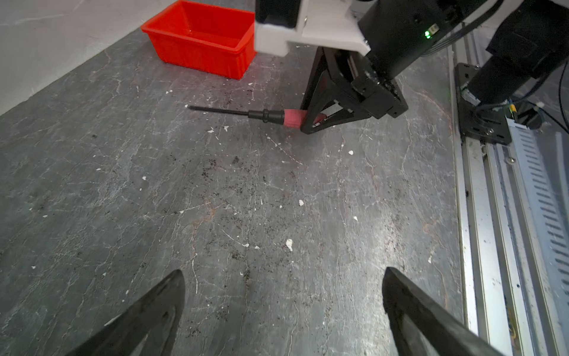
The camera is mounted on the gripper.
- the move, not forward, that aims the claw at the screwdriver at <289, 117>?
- Shift 0.01 meters to the right and 0.04 meters up.
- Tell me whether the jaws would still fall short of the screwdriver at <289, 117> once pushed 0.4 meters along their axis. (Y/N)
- N
